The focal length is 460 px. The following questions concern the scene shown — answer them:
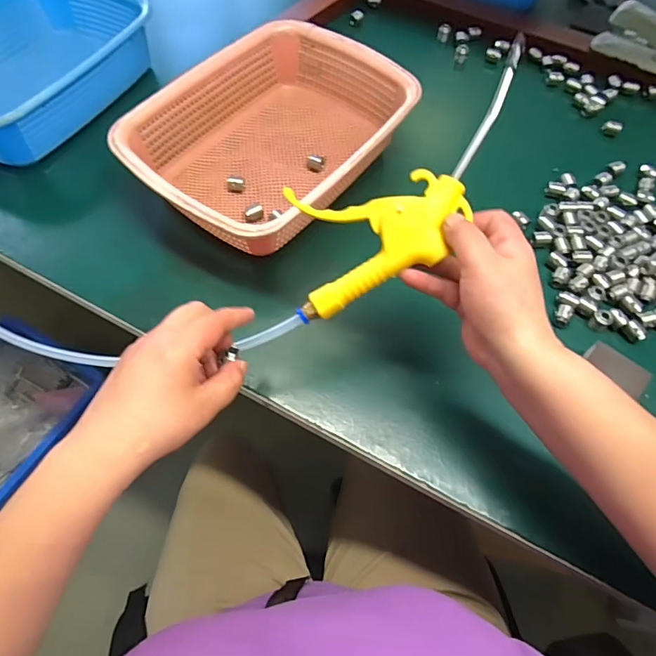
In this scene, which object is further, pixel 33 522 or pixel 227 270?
pixel 227 270

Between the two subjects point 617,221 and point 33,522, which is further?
point 617,221

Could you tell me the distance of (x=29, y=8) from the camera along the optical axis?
613 millimetres

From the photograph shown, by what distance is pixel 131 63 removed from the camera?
0.585 m

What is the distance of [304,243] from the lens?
482mm

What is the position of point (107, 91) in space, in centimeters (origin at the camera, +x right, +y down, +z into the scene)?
(-27.5, -29.4, 57.0)

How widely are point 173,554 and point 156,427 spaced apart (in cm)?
35.5

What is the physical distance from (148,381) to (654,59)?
0.757 meters

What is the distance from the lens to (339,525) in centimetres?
59.8

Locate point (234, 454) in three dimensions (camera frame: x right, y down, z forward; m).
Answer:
(-0.141, 0.192, 0.693)

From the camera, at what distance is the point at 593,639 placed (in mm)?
428

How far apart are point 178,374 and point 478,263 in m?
0.205

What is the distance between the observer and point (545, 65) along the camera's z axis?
64.2 cm

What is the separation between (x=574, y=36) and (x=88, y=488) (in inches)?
31.36

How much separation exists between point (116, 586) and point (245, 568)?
21.12 inches

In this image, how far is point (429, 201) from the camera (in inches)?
12.95

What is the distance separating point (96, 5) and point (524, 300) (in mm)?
737

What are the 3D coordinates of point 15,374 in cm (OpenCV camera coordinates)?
(-67.0, 10.0, 98.2)

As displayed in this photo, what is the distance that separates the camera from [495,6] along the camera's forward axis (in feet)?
2.350

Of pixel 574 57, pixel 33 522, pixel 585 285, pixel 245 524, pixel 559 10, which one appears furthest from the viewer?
pixel 559 10

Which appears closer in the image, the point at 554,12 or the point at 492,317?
the point at 492,317

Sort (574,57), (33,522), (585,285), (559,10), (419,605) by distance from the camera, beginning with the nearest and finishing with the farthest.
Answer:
(33,522)
(419,605)
(585,285)
(574,57)
(559,10)

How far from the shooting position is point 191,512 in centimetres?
57.1
